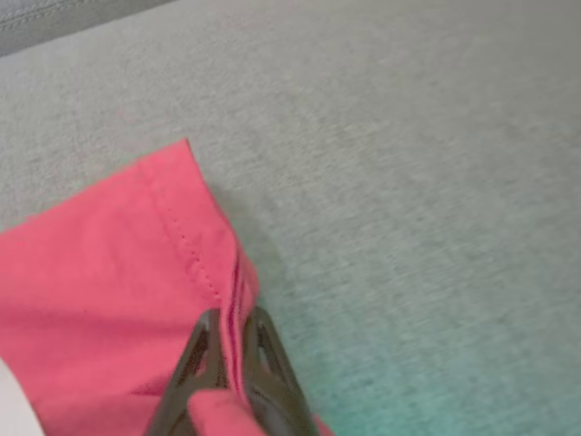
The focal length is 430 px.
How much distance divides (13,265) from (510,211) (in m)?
0.153

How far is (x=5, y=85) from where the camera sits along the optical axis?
0.207 meters

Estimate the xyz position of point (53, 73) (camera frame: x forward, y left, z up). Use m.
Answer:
(0.210, 0.118, 0.073)

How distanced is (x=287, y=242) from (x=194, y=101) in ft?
0.274

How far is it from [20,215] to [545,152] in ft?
0.594

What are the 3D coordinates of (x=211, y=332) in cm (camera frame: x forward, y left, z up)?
(8.9, 1.7, -2.5)

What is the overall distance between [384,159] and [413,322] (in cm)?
6.2

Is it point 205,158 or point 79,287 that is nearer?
point 79,287

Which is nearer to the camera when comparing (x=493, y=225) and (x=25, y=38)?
(x=493, y=225)

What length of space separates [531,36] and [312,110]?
0.110 meters

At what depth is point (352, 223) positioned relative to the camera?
13.8 cm

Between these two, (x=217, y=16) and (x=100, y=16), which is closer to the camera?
(x=217, y=16)

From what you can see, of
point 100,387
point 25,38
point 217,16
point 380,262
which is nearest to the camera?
point 100,387

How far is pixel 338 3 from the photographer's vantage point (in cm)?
23.9

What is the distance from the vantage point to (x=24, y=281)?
0.373 ft

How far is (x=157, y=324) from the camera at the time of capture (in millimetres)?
104

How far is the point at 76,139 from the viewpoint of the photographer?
0.168 metres

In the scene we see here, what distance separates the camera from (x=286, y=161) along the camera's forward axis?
0.156 m

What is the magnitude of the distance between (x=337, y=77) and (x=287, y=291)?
0.106 metres

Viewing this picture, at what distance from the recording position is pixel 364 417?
0.100 meters

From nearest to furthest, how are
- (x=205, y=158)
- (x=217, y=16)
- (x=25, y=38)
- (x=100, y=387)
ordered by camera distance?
(x=100, y=387) < (x=205, y=158) < (x=217, y=16) < (x=25, y=38)

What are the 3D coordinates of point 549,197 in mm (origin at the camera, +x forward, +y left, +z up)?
(147, -80, 6)

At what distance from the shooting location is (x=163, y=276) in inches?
4.46
